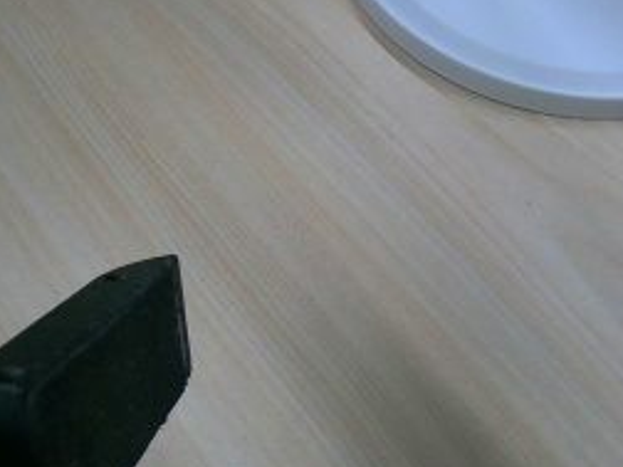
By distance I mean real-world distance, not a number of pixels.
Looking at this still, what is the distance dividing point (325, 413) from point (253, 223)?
0.225 feet

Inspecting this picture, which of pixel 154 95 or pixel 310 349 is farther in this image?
pixel 154 95

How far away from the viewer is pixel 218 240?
0.628ft

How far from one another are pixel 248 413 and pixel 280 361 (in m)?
0.018

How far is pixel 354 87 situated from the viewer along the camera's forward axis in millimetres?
204

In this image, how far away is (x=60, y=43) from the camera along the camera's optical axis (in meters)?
0.230

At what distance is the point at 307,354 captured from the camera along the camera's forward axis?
0.173m

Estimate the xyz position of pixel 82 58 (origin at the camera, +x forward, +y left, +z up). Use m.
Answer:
(0.226, 0.088, 0.068)

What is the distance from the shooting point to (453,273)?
0.574ft

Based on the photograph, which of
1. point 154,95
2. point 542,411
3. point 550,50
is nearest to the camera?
point 542,411

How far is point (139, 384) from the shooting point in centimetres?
7.8

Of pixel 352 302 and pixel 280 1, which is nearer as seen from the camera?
pixel 352 302

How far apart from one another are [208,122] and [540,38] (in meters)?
0.127

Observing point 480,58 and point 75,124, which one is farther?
point 75,124

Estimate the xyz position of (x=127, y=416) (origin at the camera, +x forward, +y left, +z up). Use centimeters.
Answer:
(7.6, 2.4, -2.5)

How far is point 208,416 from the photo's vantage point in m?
0.172

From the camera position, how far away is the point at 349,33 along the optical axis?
21.3 centimetres

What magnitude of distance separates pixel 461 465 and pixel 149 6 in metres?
0.209

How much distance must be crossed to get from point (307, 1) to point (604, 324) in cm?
16.7

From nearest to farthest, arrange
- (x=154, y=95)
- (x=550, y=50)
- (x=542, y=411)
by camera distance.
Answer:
(x=542, y=411) → (x=550, y=50) → (x=154, y=95)

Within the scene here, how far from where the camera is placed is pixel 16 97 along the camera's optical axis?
0.224 m

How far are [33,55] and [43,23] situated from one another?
0.016 meters

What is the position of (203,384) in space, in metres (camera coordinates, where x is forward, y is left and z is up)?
(0.176, 0.033, -0.048)
